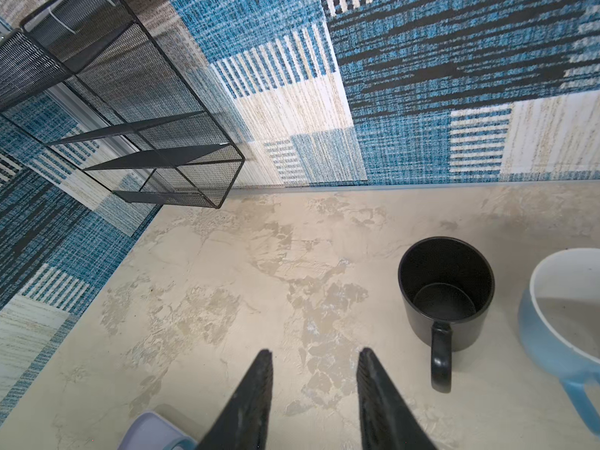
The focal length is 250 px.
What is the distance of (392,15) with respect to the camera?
28.6 cm

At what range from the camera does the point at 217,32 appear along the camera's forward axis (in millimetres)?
381

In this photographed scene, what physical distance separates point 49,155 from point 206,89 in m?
0.433

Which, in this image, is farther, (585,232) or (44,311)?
(44,311)

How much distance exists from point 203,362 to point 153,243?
1.232 feet

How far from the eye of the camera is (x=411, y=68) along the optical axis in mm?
318

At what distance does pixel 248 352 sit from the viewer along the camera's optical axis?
1.244 feet

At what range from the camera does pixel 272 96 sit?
43.2 cm

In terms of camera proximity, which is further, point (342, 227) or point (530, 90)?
point (342, 227)

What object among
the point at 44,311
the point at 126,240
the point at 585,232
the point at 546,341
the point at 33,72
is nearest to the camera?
the point at 546,341

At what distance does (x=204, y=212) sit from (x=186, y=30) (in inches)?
14.22

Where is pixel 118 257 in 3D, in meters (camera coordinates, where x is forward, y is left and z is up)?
(0.742, 0.504, -0.084)

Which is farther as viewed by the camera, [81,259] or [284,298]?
[81,259]

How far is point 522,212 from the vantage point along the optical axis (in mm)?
321

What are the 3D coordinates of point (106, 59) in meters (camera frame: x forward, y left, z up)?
(0.504, 0.367, 0.294)

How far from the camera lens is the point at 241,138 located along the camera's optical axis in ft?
1.768

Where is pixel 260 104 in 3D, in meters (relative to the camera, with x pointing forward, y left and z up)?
(0.454, 0.068, 0.200)

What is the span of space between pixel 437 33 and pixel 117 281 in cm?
76.7

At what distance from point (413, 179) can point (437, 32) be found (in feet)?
0.702

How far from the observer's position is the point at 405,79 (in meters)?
0.331

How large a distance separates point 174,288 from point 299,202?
11.90 inches

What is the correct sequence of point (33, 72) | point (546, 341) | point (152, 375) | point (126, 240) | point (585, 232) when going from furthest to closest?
point (126, 240) > point (152, 375) > point (33, 72) > point (585, 232) > point (546, 341)

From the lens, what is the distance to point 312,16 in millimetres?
319
